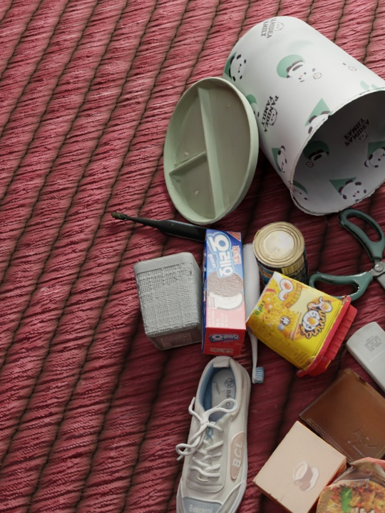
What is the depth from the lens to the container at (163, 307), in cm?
96.3
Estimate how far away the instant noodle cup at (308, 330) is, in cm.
90.4
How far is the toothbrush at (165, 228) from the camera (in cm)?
105.8
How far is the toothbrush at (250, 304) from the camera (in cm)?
97.7
